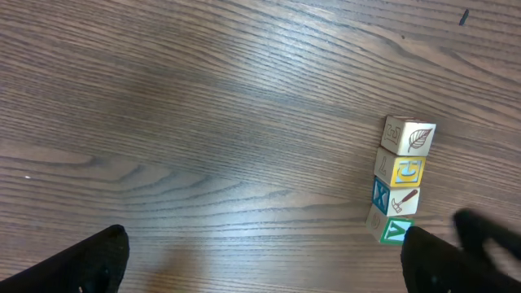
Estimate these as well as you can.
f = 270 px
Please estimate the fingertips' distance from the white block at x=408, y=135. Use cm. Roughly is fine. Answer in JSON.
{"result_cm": 19}
